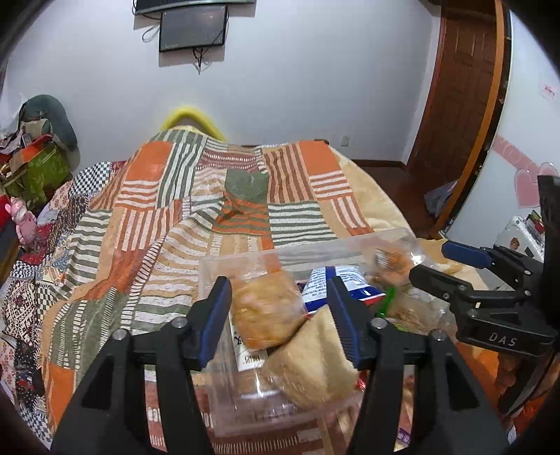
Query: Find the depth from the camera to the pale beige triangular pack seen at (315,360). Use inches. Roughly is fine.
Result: Somewhere near 4in.
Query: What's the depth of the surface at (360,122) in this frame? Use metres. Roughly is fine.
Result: Depth: 1.62m.
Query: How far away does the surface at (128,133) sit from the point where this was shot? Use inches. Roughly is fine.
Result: Close to 42in.
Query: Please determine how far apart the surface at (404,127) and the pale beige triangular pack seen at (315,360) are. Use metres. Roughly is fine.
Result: ~2.35m
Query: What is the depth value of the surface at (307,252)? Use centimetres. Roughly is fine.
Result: The depth is 22cm.
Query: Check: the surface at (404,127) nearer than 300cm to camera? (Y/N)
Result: Y
